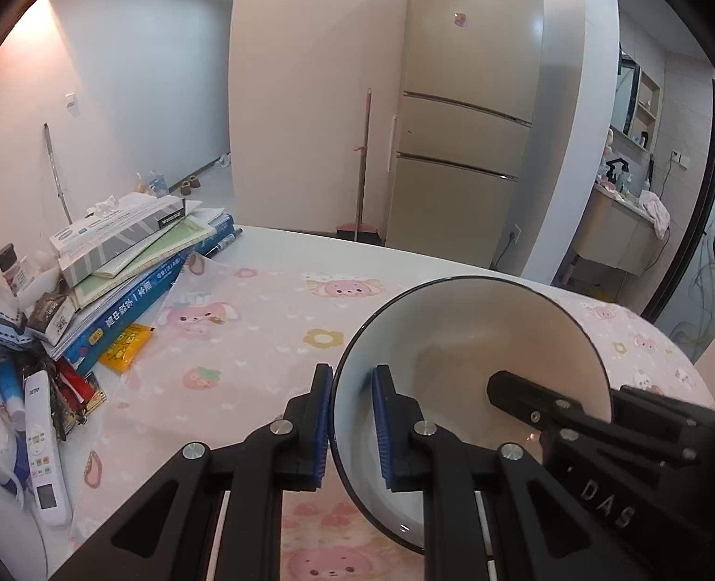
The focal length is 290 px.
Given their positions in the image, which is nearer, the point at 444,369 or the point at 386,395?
the point at 386,395

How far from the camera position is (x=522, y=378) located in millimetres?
115

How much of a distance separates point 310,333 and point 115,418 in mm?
198

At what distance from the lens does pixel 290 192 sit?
1.596 meters

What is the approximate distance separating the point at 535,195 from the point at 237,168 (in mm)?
1692

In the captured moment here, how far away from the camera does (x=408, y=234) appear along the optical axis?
120.7 centimetres

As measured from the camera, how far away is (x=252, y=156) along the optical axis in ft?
4.831

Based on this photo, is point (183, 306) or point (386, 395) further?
point (183, 306)

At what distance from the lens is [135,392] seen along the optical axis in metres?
0.179

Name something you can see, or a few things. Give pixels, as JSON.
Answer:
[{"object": "remote", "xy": [42, 450]}]

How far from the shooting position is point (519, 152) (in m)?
0.922

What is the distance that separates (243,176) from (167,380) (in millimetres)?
1651

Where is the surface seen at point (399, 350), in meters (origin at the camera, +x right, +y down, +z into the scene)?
(0.020, 0.028, 0.132)

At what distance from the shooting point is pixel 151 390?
185 mm

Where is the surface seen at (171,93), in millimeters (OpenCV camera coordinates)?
(-1822, -1979, 1897)

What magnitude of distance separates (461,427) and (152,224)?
0.370m

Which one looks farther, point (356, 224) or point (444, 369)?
point (356, 224)

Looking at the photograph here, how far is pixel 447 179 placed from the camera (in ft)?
3.376
